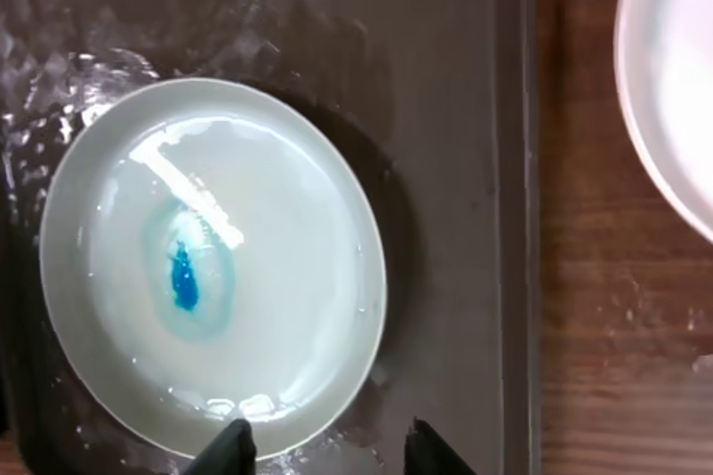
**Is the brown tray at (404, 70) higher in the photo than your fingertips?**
Yes.

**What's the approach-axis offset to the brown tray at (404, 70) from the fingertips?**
In the pointing direction, the distance still to close between the jaws and the brown tray at (404, 70) is 6.1 in.

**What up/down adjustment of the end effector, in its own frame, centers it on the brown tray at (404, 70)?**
The up/down offset of the brown tray at (404, 70) from the tool axis, in the gripper frame, is 2.4 in up.

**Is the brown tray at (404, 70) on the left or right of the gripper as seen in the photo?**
With respect to the fingers, the brown tray at (404, 70) is located on the right.

